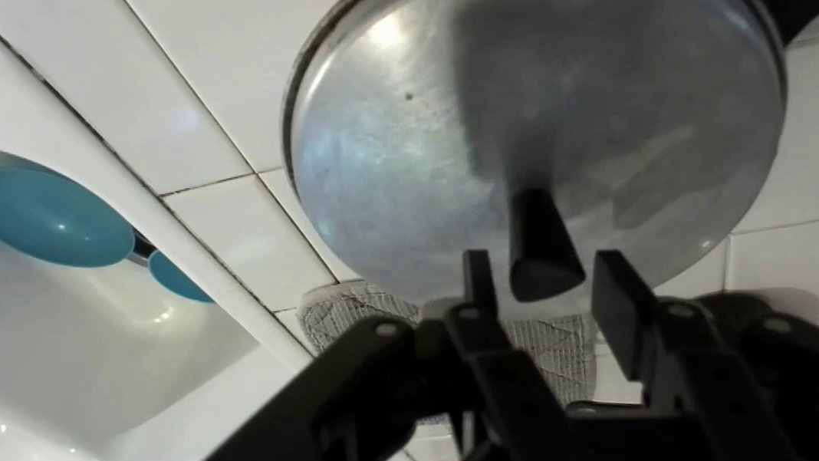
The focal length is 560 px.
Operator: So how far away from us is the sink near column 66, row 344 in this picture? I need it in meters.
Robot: 0.637 m
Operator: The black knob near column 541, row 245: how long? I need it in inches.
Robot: 1.5 in
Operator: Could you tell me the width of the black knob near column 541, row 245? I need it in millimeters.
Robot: 20 mm
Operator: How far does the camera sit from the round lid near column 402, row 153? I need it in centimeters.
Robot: 18.4 cm
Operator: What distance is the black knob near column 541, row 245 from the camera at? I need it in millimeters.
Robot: 173 mm
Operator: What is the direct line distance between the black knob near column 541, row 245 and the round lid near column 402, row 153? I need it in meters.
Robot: 0.054 m
